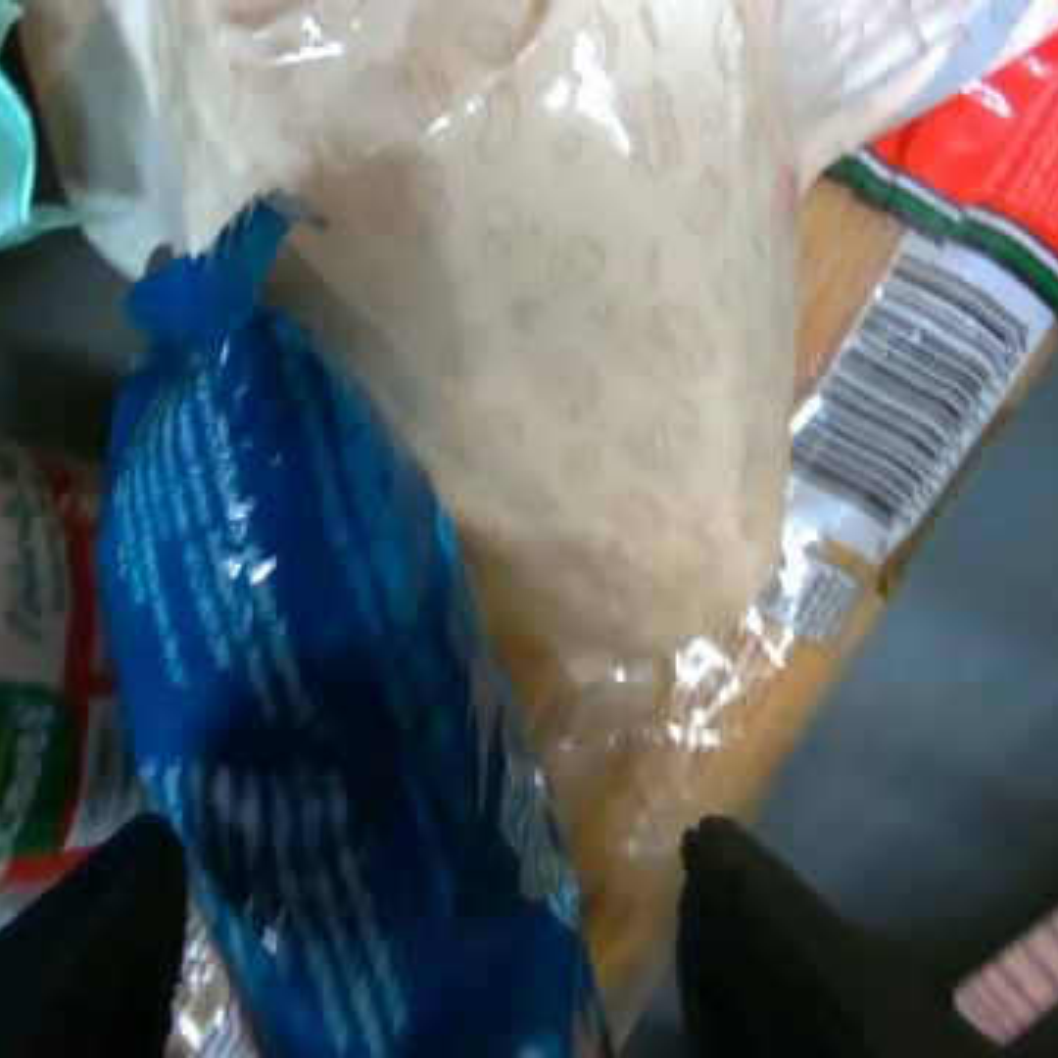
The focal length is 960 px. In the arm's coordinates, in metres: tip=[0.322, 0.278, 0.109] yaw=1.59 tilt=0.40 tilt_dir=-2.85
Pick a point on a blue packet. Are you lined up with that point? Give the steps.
Blue packet: at (330, 739)
Going straight down, the gripper lands at: (467, 678)
Error right in the picture ≈ -0.007 m
Error up in the picture ≈ 0.015 m (measured in the arm's xy plane; from this camera angle, the point appears below the landing spot)
Picture right, in the arm's axes = (cos(yaw), sin(yaw)) = (cos(1.59), sin(1.59)) = (-0.019, 1.000)
Picture up, in the arm's axes = (-sin(yaw), cos(yaw)) = (-1.000, -0.019)
Move = error right × picture right + error up × picture up = -0.007 × (-0.019, 1.000) + 0.015 × (-1.000, -0.019) = (-0.015, -0.007) m
Goal = tip + move = (0.322, 0.278) + (-0.015, -0.007) = (0.307, 0.271) m
Length of the move = √((-0.015)² + (-0.007)²) = 0.017 m
Lined up (within 0.02 m)? 0.017 < 0.02, so yes
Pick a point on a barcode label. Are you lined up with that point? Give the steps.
Barcode label: at (950, 333)
Going straight down, the gripper lands at: (467, 678)
Error right in the picture ≈ 0.070 m
Error up in the picture ≈ 0.060 m
Picture right, in the arm's axes = (cos(yaw), sin(yaw)) = (cos(1.59), sin(1.59)) = (-0.019, 1.000)
Picture up, in the arm's axes = (-sin(yaw), cos(yaw)) = (-1.000, -0.019)
Move = error right × picture right + error up × picture up = 0.070 × (-0.019, 1.000) + 0.060 × (-1.000, -0.019) = (-0.061, 0.069) m
Goal = tip + move = (0.322, 0.278) + (-0.061, 0.069) = (0.261, 0.347) m
Length of the move = √((-0.061)² + 0.069²) = 0.092 m
Lined up (within 0.02 m)? 0.092 ≥ 0.02, so no
